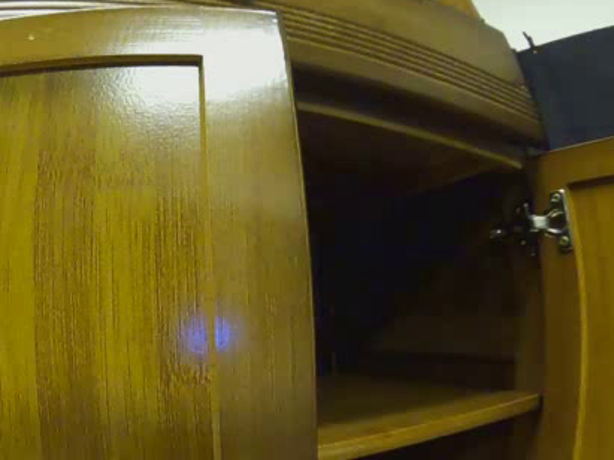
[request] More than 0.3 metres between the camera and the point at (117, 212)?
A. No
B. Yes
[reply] A
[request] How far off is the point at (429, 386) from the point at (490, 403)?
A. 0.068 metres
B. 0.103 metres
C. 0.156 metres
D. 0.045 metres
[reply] B
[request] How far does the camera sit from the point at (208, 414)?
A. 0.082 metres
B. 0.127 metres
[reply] B
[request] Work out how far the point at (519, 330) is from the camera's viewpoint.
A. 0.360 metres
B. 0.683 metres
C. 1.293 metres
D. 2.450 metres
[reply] A
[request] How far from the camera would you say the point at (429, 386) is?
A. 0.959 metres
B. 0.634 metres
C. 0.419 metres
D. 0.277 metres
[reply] C
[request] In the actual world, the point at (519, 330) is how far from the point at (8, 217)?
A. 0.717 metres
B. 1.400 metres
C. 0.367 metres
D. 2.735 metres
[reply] C
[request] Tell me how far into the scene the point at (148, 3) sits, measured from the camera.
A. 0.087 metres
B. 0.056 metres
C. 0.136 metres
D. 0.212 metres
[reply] D
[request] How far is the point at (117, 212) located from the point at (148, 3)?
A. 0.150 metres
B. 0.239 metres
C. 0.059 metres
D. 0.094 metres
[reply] A
